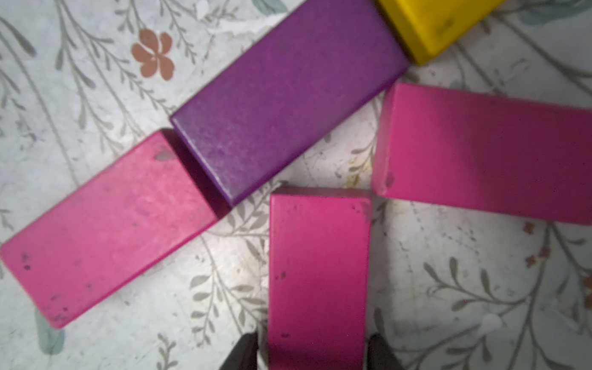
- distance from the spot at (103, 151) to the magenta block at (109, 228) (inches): 1
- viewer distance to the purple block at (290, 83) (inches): 3
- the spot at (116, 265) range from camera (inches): 3
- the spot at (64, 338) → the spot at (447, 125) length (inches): 6
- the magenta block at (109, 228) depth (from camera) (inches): 3
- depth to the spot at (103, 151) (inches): 4
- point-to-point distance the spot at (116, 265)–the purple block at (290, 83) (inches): 3
